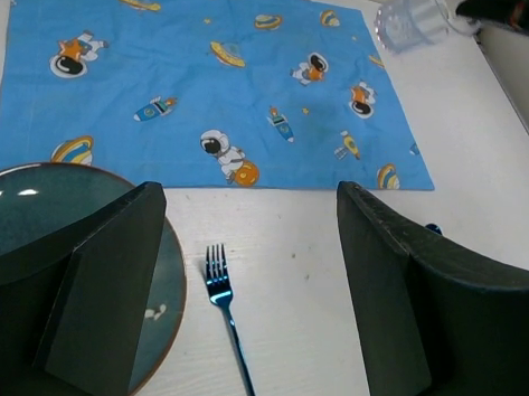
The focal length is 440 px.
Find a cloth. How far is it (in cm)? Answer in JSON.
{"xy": [173, 78], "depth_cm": 53.7}
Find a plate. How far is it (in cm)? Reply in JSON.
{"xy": [9, 208], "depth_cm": 36.6}
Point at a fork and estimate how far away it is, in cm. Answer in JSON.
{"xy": [220, 292], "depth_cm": 41.9}
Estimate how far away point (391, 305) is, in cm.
8.8
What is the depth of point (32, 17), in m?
0.500
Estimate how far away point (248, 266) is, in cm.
44.9
